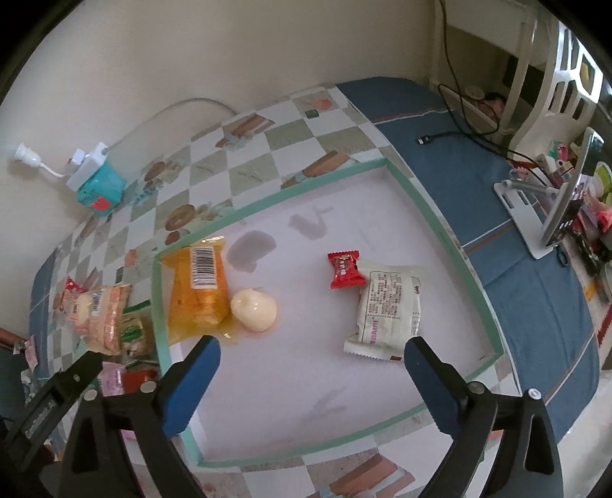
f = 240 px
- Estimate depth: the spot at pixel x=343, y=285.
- Approximately 19.4 centimetres
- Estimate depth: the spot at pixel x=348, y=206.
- Approximately 24.5 centimetres
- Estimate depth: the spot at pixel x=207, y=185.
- Approximately 29.8 centimetres
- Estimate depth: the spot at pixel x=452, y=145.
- Approximately 26.2 centimetres
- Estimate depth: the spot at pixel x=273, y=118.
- Approximately 33.2 centimetres
